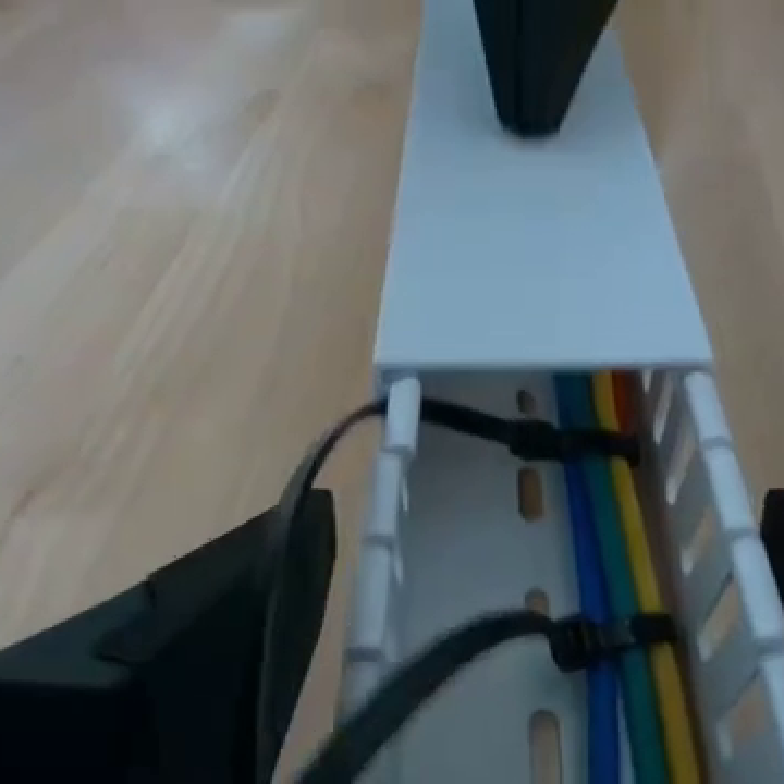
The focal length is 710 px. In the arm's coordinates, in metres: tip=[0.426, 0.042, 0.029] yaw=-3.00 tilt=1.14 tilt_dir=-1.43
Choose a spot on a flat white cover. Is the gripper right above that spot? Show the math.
Flat white cover: pixel (543, 240)
Going straight down, the gripper lands at: (552, 595)
Error right in the image ≈ -0.002 m
Error up in the image ≈ 0.040 m
Image right, in the arm's axes = (cos(yaw), sin(yaw)) = (cos(-3.00), sin(-3.00)) = (-0.990, -0.141)
Image up, in the arm's axes = (-sin(yaw), cos(yaw)) = (0.141, -0.990)
Move = error right * image right + error up * image up = -0.002 * (-0.990, -0.141) + 0.040 * (0.141, -0.990) = (0.008, -0.039) m
Target = tip + move = (0.426, 0.042) + (0.008, -0.039) = (0.434, 0.003) m
Distance to move = sqrt(0.008^2 + (-0.039)^2) = 0.040 m
Lined up (within 0.02 m)? 0.040 >= 0.02, so no
